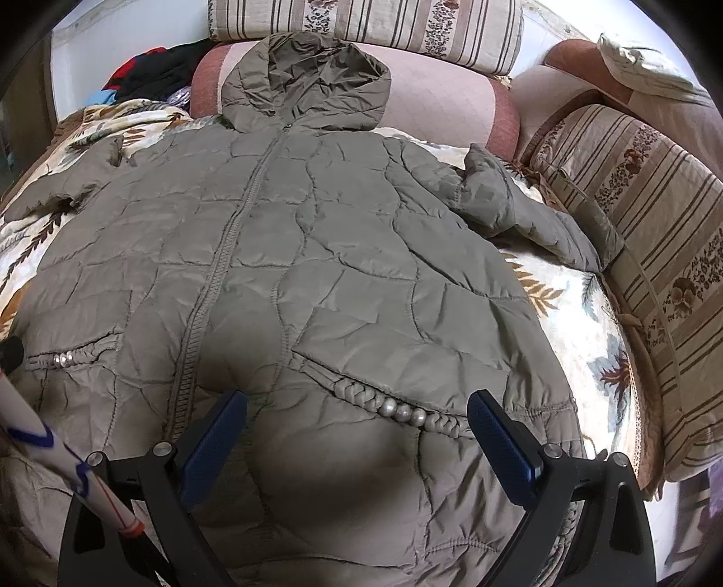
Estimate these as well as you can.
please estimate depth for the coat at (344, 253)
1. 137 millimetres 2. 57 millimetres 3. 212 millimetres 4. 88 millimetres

3.

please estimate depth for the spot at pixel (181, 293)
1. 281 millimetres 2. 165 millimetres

2.

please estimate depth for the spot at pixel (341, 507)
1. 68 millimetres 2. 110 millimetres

2.

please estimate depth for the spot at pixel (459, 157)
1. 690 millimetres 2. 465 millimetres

2.

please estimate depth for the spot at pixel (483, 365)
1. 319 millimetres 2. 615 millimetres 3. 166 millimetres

3.

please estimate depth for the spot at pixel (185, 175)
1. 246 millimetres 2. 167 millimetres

1.

